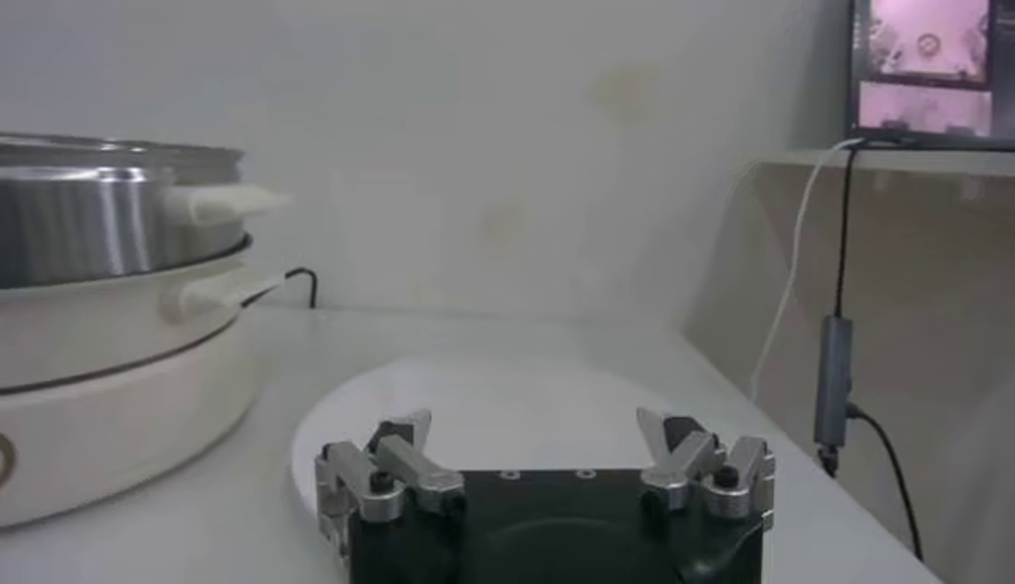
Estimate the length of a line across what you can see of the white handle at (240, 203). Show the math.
Physical size ≈ 8.8 cm
Endpoints: (165, 208), (289, 201)
Size in the image = √((289 - 165)² + (208 - 201)²) = 124 px
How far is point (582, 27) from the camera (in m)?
0.654
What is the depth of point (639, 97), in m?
0.678
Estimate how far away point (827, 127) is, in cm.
69.7
